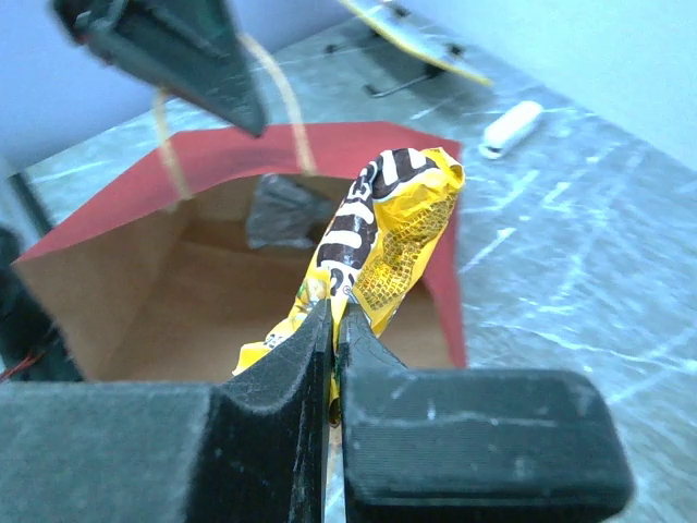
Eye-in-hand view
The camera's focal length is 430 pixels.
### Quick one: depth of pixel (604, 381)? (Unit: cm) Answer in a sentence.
Pixel (604, 381) has a depth from the camera of 42.4 cm.

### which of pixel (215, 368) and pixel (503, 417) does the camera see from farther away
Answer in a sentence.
Looking at pixel (215, 368) and pixel (503, 417), the one further back is pixel (215, 368).

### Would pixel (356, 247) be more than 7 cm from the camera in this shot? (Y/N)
Y

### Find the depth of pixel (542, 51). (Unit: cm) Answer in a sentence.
Pixel (542, 51) sits 66.0 cm from the camera.

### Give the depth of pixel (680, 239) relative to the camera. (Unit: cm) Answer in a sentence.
The scene depth at pixel (680, 239) is 52.0 cm.

